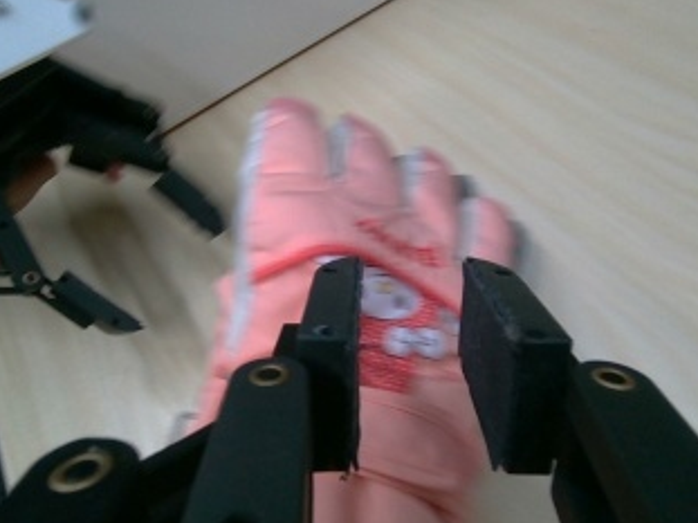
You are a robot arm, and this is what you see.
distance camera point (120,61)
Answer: 12.0 inches.
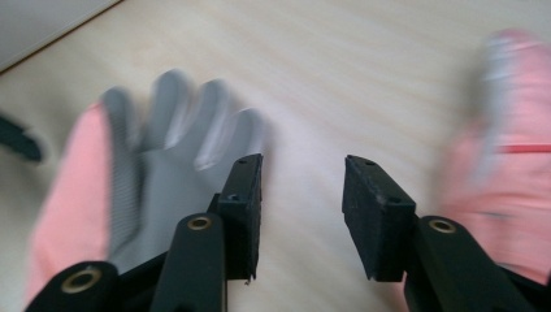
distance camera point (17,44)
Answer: 10.1 inches.
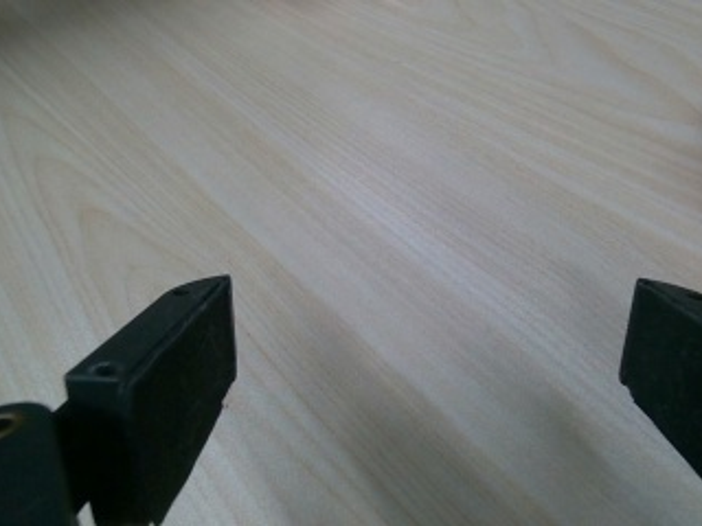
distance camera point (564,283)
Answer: 5.3 inches.
